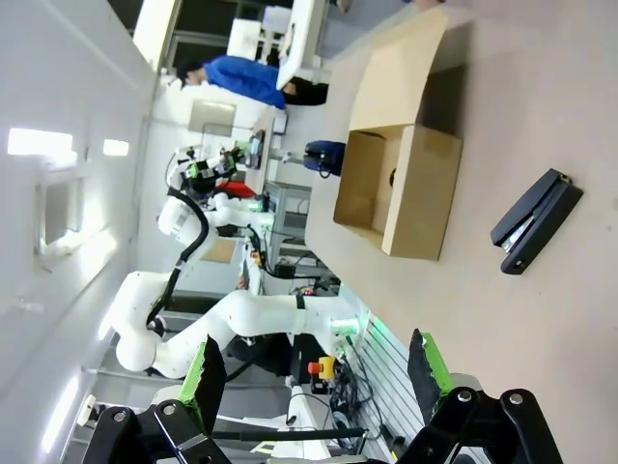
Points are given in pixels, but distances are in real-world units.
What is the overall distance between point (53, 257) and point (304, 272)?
222.1cm

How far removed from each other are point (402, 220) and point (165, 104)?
622.8cm

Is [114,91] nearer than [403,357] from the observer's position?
No

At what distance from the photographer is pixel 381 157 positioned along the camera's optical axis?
2.238 feet

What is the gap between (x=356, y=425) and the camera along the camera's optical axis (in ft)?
3.12

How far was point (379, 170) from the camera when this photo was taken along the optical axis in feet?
2.26

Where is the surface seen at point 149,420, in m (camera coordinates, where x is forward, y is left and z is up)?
(0.101, 0.055, -0.062)

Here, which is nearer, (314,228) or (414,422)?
(414,422)

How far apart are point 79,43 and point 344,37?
279.2 centimetres

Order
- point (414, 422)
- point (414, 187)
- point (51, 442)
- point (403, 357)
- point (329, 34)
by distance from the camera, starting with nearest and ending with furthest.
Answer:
point (414, 187) → point (414, 422) → point (403, 357) → point (51, 442) → point (329, 34)

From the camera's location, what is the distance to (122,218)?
189.07 inches

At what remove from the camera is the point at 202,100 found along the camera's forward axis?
5.71 m

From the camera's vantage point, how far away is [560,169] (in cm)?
29.5

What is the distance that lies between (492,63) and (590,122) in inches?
7.35

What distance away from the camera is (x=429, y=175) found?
1.492 ft

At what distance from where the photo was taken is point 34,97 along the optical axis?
177.7cm

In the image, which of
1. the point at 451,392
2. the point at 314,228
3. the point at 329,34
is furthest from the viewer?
the point at 329,34

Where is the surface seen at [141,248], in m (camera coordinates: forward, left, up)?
(6.048, 3.119, -0.147)

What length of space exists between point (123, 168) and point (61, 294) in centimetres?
240.7

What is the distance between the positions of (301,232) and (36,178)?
2.10 metres

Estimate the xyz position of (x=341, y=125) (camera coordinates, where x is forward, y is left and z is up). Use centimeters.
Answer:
(94.6, -9.1, 32.4)

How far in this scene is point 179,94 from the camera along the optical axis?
5.58 metres

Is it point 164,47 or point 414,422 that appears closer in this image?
point 414,422
